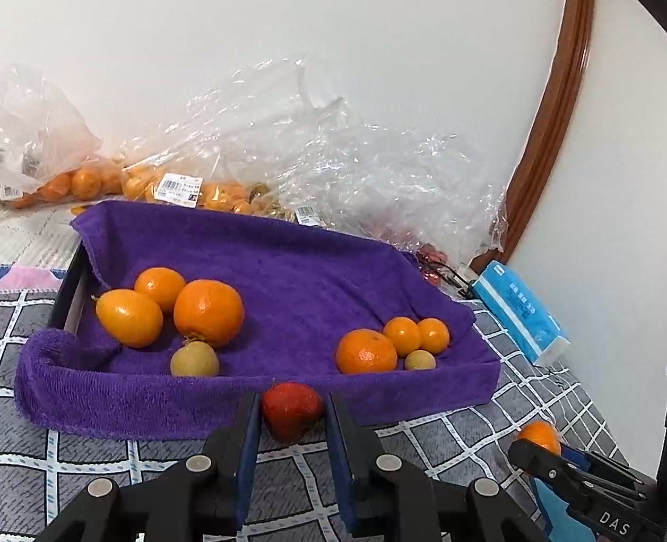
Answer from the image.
Prompt: The point at (189, 358) and the point at (563, 320): how much farther off is the second one, in m?
Response: 0.393 m

Prompt: The point at (199, 228) and the point at (279, 142): how much farther off is the second one, in m?
Response: 0.112 m

Prompt: The point at (422, 358) and the point at (174, 168): how much farther off is the second one, in m?
Response: 0.110 m

Prompt: how far away is the point at (331, 505) from the point at (174, 168)
Measure in m.
Response: 0.377 m

Prompt: How far away does the point at (331, 505) sit from the point where this was shot, in m?
Response: 0.132 m

Prompt: Determine the distance from the point at (279, 142) to the point at (199, 228). Measure in m.
Response: 0.179 m

